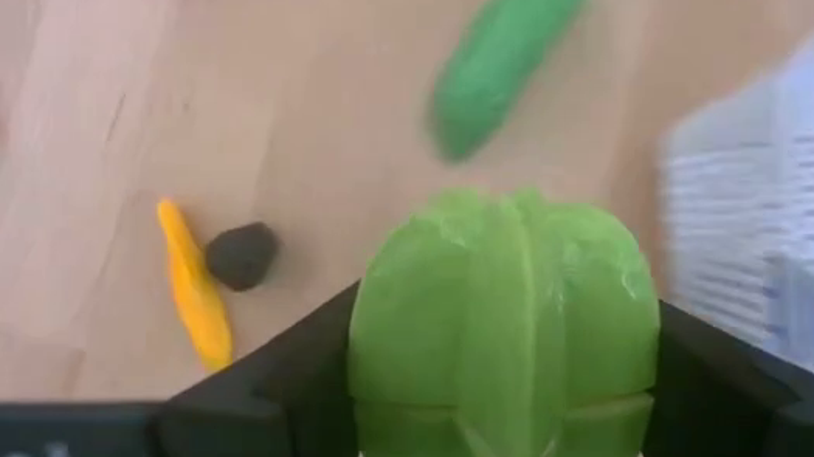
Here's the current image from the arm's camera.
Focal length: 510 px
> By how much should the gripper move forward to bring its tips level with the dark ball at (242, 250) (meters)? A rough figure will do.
Something like 0.07 meters.
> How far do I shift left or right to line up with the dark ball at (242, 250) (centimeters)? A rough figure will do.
8 centimeters to the left, more or less.
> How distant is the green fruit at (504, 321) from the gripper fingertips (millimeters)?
Close to 37 millimeters.
